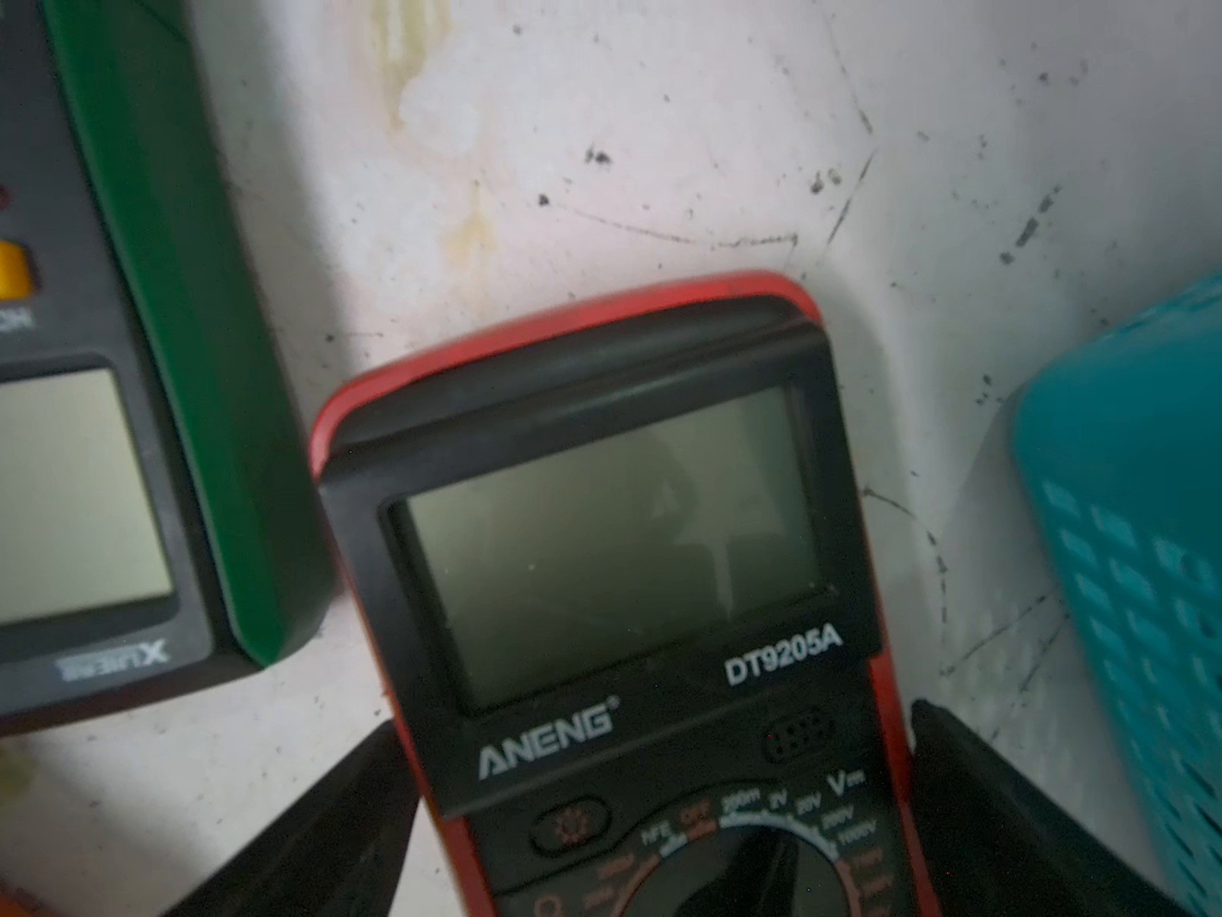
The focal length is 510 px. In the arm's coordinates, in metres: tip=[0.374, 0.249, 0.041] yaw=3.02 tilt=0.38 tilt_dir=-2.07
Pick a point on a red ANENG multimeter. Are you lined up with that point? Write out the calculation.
Red ANENG multimeter: pixel (575, 733)
Where the gripper would land: (661, 743)
Offset right in the picture ≈ -0.015 m
Offset up in the picture ≈ 0.011 m
Picture right, in the arm's axes = (cos(yaw), sin(yaw)) = (cos(3.02), sin(3.02)) = (-0.993, 0.121)
Picture up, in the arm's axes = (-sin(yaw), cos(yaw)) = (-0.121, -0.993)
Move = offset right · picture right + offset up · picture up = -0.015 · (-0.993, 0.121) + 0.011 · (-0.121, -0.993) = (0.014, -0.013) m
New position = tip + move = (0.374, 0.249) + (0.014, -0.013) = (0.388, 0.236) m
Length of the move = √(0.014² + (-0.013)²) = 0.019 m
Lined up (within 0.02 m)? 0.019 < 0.02, so yes
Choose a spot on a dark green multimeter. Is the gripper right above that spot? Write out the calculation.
Dark green multimeter: pixel (132, 575)
Where the gripper would land: (661, 743)
Offset right in the picture ≈ -0.086 m
Offset up in the picture ≈ 0.032 m
Picture right, in the arm's axes = (cos(yaw), sin(yaw)) = (cos(3.02), sin(3.02)) = (-0.993, 0.121)
Picture up, in the arm's axes = (-sin(yaw), cos(yaw)) = (-0.121, -0.993)
Move = offset right · picture right + offset up · picture up = -0.086 · (-0.993, 0.121) + 0.032 · (-0.121, -0.993) = (0.082, -0.042) m
New position = tip + move = (0.374, 0.249) + (0.082, -0.042) = (0.456, 0.207) m
Length of the move = √(0.082² + (-0.042)²) = 0.092 m
Lined up (within 0.02 m)? 0.092 ≥ 0.02, so no
